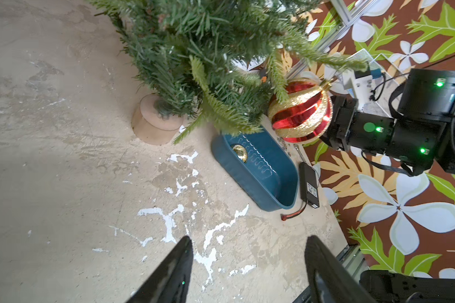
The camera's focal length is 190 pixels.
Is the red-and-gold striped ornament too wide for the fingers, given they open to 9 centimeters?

no

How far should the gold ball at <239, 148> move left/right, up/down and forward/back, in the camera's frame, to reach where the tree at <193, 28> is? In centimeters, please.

left by 2.3, then up by 10.5, then back by 27.0

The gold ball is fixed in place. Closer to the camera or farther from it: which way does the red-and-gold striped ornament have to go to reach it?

farther

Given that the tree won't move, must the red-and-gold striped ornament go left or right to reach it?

left

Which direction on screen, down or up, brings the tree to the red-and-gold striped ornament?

down

